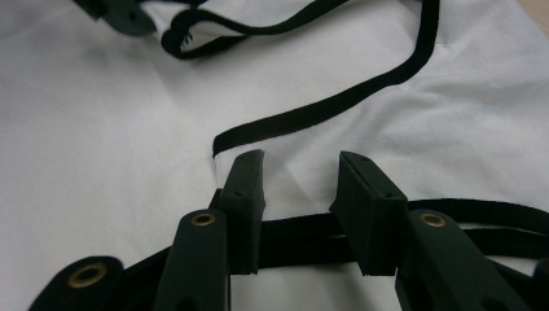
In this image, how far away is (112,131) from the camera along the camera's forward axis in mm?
125

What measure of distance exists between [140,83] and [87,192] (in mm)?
57

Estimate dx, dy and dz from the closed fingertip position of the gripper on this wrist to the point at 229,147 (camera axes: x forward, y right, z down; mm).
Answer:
(8, -28, -10)

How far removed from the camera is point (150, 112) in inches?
5.13

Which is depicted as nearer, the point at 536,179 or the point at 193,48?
the point at 536,179

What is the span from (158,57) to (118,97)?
0.03 metres

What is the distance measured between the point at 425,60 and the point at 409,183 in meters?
0.07

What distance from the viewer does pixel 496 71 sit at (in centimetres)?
13.4

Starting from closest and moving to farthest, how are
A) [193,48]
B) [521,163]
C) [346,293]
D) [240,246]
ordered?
[240,246] → [346,293] → [521,163] → [193,48]

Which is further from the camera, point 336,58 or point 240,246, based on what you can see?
point 336,58

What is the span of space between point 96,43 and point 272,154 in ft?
0.38

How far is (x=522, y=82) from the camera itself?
130 mm

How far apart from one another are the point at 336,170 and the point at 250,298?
0.06 m

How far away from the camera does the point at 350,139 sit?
0.12 meters

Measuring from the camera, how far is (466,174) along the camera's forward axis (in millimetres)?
116

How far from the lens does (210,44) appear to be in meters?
0.15

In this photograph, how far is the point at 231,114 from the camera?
130 millimetres

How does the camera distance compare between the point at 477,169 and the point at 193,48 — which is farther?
the point at 193,48

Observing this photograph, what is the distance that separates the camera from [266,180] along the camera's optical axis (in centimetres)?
11.5

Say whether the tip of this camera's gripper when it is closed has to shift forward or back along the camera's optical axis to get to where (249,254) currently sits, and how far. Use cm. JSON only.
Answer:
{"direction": "back", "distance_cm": 4.1}

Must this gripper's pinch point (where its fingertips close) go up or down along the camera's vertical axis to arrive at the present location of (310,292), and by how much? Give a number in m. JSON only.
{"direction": "down", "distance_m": 0.040}

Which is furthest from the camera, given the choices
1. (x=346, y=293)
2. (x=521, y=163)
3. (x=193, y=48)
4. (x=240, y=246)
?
(x=193, y=48)

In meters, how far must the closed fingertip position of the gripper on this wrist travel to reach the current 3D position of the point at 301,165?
0.006

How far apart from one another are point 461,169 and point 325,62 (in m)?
0.08

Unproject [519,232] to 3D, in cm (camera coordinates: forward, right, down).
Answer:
(9.8, 8.6, 2.7)

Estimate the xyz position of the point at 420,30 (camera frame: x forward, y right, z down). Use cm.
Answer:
(15.5, 8.1, -6.9)

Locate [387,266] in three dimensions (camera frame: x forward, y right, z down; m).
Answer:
(0.069, 0.028, 0.027)
